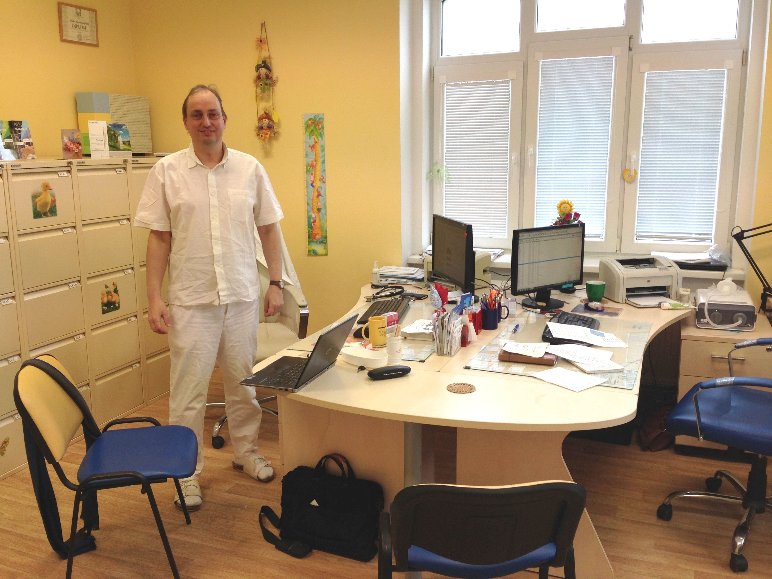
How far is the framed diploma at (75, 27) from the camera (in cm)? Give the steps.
Edge pixels: (58, 2), (97, 46)
Real span ≈ 37.8 cm
Span in the image = √((97 - 58)² + (46 - 2)²) = 59 px
Focal length ≈ 740 px
Depth = focal length · real span / span in the image = 740 · 37.8 / 59 = 474.1 cm
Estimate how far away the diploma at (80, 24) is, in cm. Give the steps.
Edge pixels: (58, 2), (98, 46)
Real span ≈ 37.8 cm
Span in the image = √((98 - 58)² + (46 - 2)²) = 59 px
Depth = focal length · real span / span in the image = 740 · 37.8 / 59 = 474.1 cm
